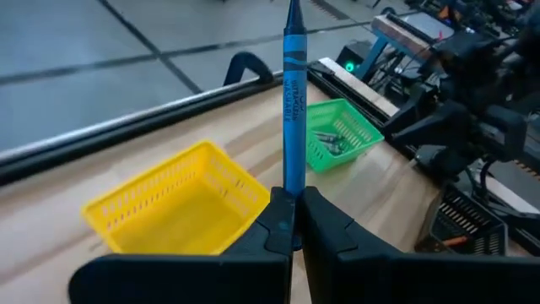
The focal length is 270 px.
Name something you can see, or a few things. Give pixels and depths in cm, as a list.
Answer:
- blue crayon (293,101): 9.5 cm

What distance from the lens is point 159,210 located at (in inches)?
12.17

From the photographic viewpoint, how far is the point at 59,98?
4.705 feet

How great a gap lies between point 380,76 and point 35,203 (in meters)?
2.712

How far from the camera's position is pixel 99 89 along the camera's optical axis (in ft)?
5.180

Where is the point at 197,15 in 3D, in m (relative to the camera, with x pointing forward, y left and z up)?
(2.715, 0.739, 1.385)

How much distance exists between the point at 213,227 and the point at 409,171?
0.418 metres

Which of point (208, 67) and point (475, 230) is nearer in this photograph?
point (475, 230)

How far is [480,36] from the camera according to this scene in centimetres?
29.5

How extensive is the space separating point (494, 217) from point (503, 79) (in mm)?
258

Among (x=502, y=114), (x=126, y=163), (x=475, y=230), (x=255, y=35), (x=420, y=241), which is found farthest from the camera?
(x=255, y=35)

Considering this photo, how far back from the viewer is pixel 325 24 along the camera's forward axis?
149.26 inches

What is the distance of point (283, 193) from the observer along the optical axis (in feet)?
0.316

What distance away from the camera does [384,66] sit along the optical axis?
2.477 metres

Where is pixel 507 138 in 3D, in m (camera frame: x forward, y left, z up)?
(0.268, -0.234, 0.016)

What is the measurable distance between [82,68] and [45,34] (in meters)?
0.410

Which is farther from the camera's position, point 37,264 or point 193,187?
point 193,187

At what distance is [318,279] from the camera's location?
7.5 cm
